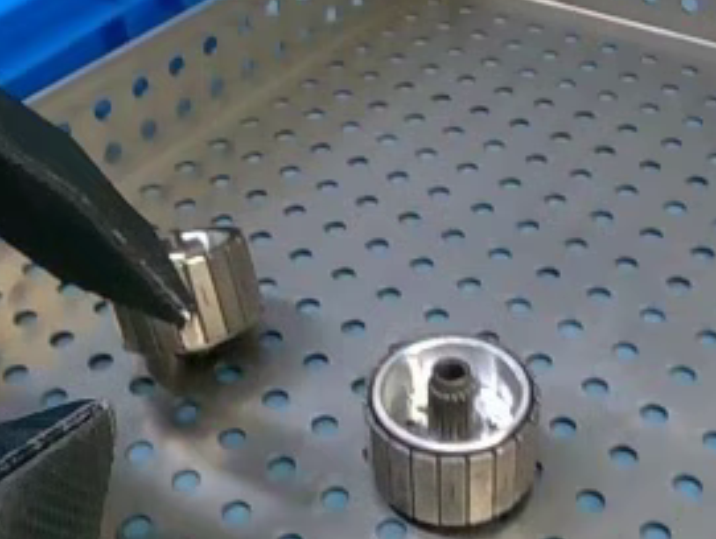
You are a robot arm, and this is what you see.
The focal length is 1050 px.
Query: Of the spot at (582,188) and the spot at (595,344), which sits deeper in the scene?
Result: the spot at (582,188)
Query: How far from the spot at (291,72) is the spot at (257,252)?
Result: 96 millimetres
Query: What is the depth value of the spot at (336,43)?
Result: 373 millimetres
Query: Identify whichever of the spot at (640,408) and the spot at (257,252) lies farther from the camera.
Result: the spot at (257,252)
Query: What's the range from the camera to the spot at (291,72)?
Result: 359 millimetres
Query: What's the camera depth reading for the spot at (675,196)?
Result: 291 millimetres
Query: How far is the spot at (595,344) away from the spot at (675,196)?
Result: 64 millimetres
